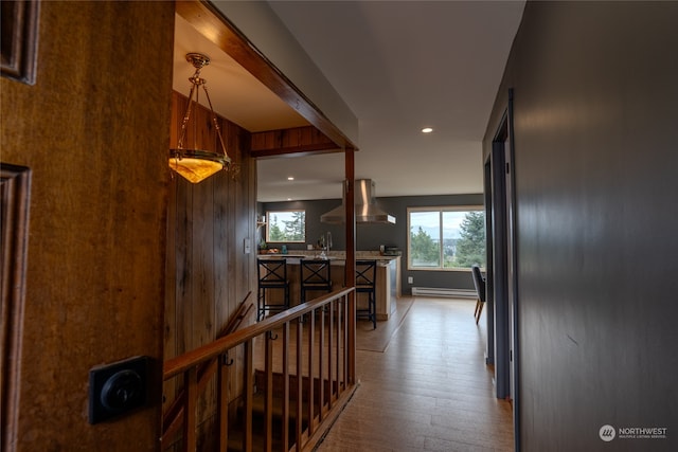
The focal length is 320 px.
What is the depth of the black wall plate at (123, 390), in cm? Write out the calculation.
Edges: (149, 357), (90, 423)
True size ≈ 14.5 cm
Size in the image = sqrt((149 - 90)^2 + (423 - 357)^2) = 89 px
Depth = focal length * true size / size in the image = 320 * 14.5 / 89 = 52.1 cm
